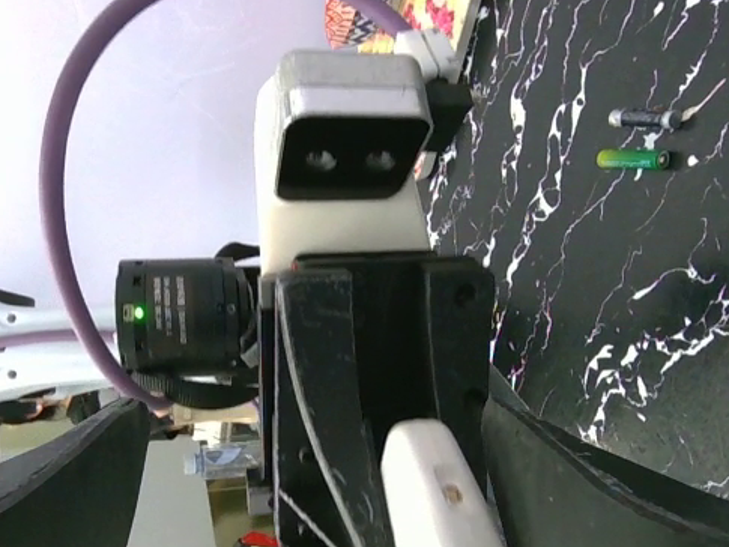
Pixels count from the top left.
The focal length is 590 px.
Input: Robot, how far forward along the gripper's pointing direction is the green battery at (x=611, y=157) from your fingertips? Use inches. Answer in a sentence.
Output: Measured along the approach axis, the fingertips are short of the green battery at (x=611, y=157) by 8.5 in.
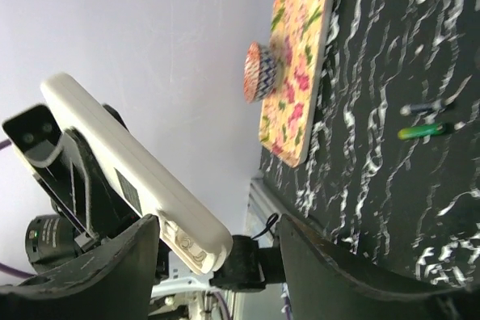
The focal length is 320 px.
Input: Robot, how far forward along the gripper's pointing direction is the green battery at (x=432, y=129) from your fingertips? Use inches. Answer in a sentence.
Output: Measured along the approach axis, the fingertips are short of the green battery at (x=432, y=129) by 5.3 in.
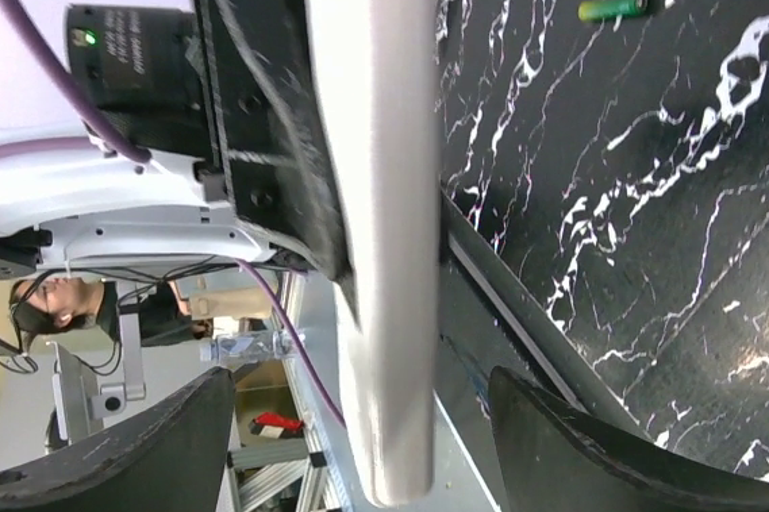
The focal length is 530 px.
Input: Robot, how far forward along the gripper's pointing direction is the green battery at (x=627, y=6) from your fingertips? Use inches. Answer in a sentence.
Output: Measured along the approach axis, the fingertips are short of the green battery at (x=627, y=6) by 9.2 in.
